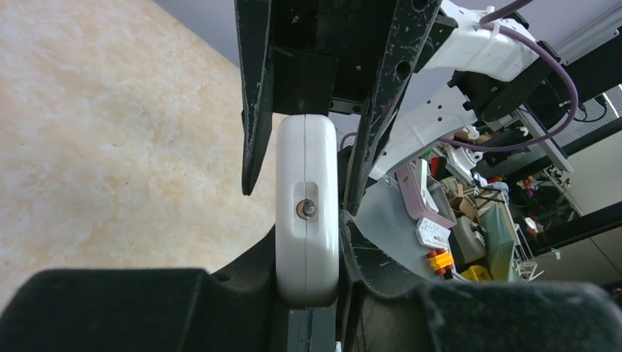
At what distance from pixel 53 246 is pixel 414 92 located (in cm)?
76.8

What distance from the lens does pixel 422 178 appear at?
3.196ft

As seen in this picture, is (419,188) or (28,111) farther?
(419,188)

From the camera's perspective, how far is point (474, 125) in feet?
1.620

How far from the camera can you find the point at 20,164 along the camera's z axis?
34.3 centimetres

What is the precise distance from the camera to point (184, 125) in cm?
53.4

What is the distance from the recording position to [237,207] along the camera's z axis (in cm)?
51.8

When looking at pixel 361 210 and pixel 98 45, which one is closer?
pixel 98 45

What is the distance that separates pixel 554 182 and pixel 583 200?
1.356 ft

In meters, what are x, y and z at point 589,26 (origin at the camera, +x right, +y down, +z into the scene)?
(0.591, -0.325, 0.679)

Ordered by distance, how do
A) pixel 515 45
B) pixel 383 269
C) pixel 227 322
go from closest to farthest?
pixel 227 322 < pixel 383 269 < pixel 515 45

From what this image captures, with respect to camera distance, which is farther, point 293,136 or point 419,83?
point 419,83

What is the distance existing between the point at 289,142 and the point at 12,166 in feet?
1.329

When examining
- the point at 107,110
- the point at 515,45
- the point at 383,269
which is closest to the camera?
the point at 383,269

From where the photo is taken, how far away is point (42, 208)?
0.336 metres

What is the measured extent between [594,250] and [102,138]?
4.801 meters

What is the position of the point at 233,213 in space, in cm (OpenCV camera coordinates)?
(-13.2, 5.9, 50.8)

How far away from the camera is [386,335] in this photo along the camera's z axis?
46mm

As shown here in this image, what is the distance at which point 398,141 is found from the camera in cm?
52.7

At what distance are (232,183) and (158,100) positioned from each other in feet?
0.601

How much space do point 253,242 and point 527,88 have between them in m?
0.452

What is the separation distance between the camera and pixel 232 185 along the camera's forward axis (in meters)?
0.536

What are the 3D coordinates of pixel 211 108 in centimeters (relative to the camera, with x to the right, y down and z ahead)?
(-19.9, -12.8, 60.3)
